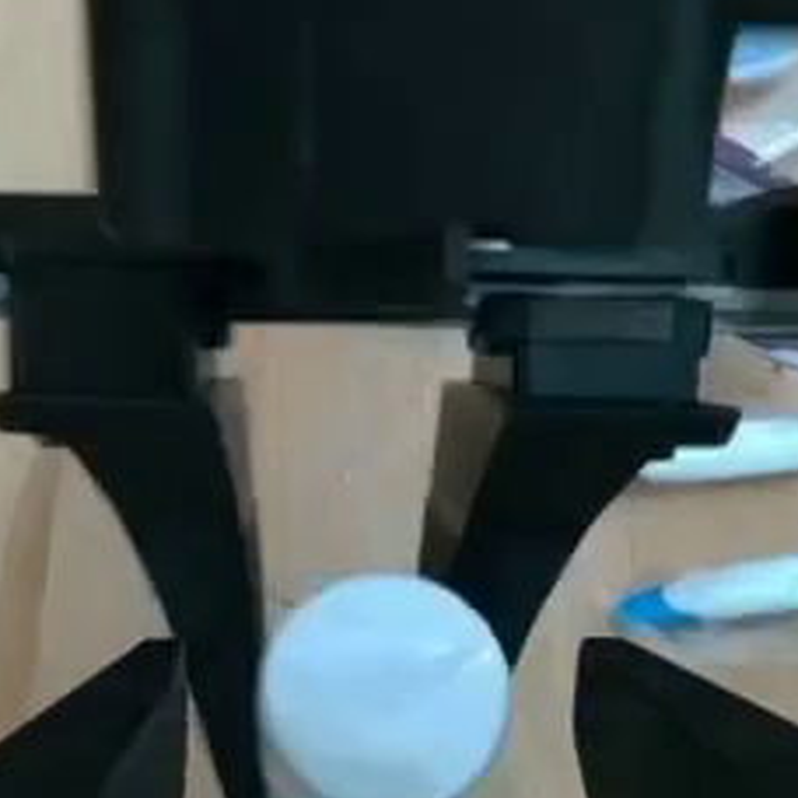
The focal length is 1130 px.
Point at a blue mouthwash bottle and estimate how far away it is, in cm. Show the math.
Location: (386, 680)
Edges: (264, 669), (469, 789)
Size in pixels = √((469 − 264)² + (789 − 669)²) = 238 px
Real size ≈ 2.2 cm
Distance = focal length × real size / size in pixels = 1130 × 2.2 / 238 = 10.4 cm
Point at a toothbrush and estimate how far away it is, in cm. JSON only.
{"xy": [782, 446], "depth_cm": 28.4}
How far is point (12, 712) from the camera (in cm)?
24.4
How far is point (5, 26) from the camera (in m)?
0.344
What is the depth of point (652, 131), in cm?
8.7
